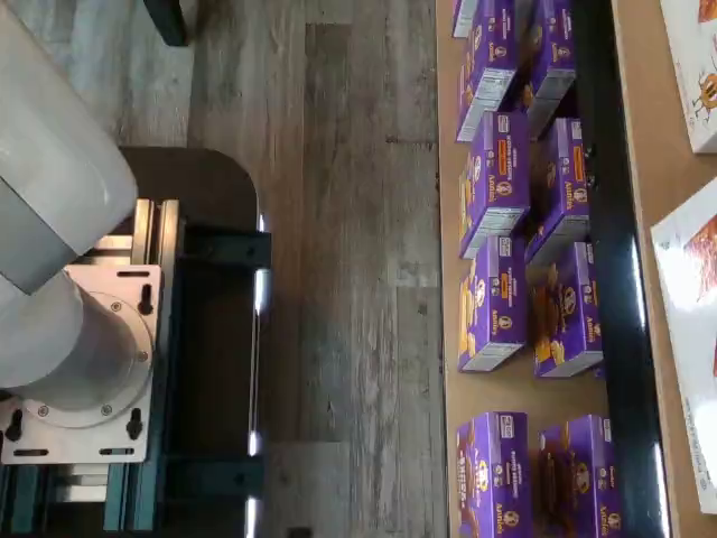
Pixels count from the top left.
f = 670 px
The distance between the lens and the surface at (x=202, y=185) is 84.7 cm.
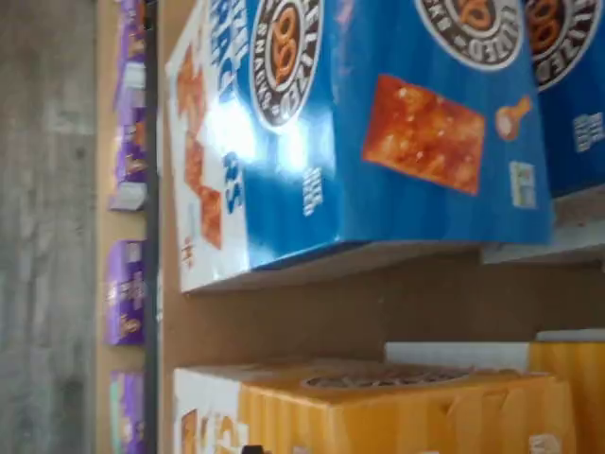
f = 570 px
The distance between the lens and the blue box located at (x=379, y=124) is 15.0 cm.
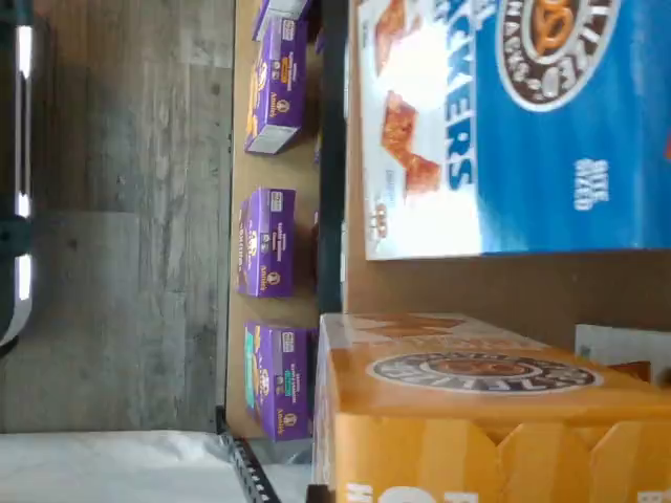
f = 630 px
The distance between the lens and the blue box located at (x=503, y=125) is 20.9 cm.
